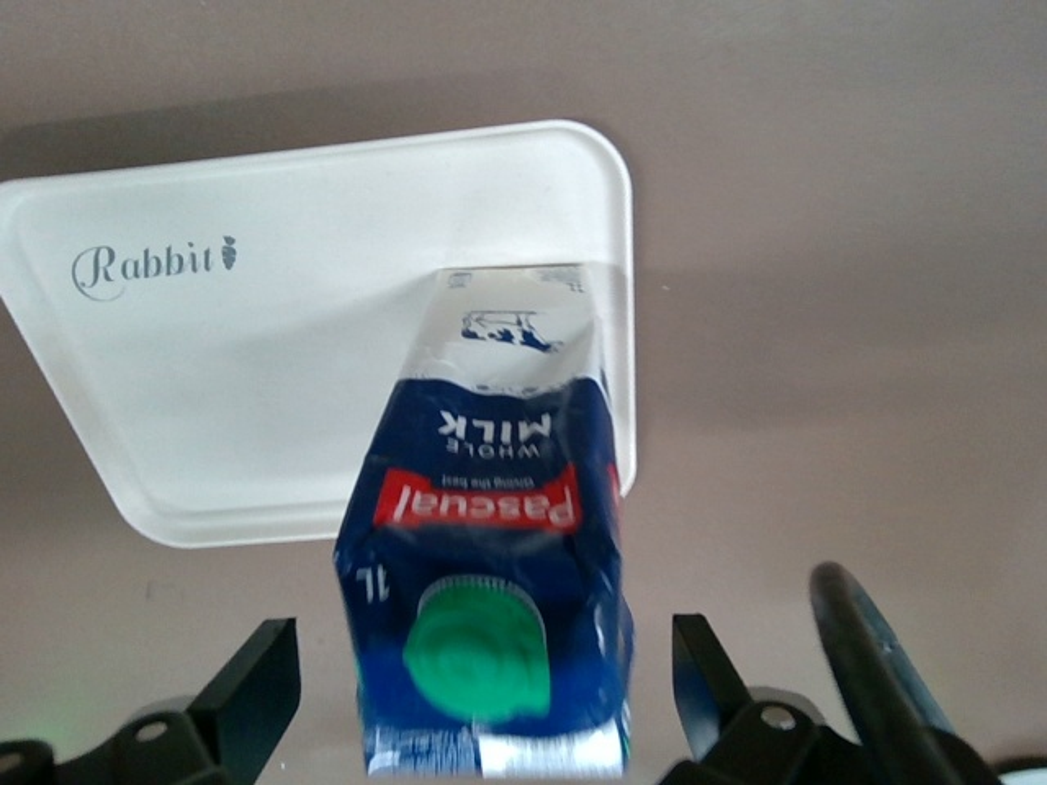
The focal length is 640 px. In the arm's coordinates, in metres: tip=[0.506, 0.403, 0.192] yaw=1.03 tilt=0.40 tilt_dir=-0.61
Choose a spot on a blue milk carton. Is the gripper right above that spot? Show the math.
Blue milk carton: at (478, 560)
Where the gripper would land: (485, 625)
Error right in the image ≈ -0.002 m
Error up in the image ≈ 0.020 m
Image right, in the arm's axes = (cos(yaw), sin(yaw)) = (cos(1.03), sin(1.03)) = (0.515, 0.857)
Image up, in the arm's axes = (-sin(yaw), cos(yaw)) = (-0.857, 0.515)
Move = error right × image right + error up × image up = -0.002 × (0.515, 0.857) + 0.020 × (-0.857, 0.515) = (-0.018, 0.009) m
New position = tip + move = (0.506, 0.403) + (-0.018, 0.009) = (0.488, 0.412) m
Distance to move = √((-0.018)² + 0.009²) = 0.02012 m
Lined up (within 0.02 m)? 0.02012 ≥ 0.02, so no
